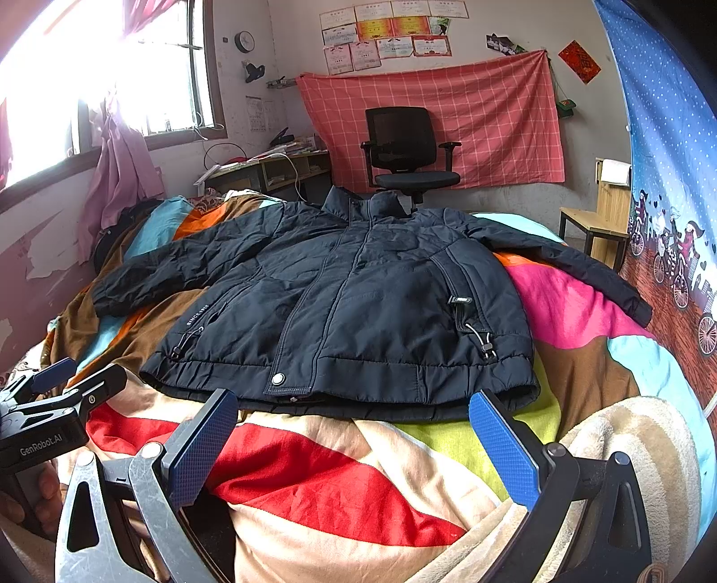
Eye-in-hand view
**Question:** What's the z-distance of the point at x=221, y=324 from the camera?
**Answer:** 32.7 centimeters.

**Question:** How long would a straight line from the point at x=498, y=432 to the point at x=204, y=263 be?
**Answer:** 64.7 centimeters.

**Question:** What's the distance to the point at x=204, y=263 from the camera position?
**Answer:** 56.8 centimeters.

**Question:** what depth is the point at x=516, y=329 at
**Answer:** 25.8 centimeters.

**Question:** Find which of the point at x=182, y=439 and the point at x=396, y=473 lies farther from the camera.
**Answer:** The point at x=396, y=473.

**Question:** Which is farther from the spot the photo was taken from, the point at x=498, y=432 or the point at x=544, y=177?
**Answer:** The point at x=544, y=177.

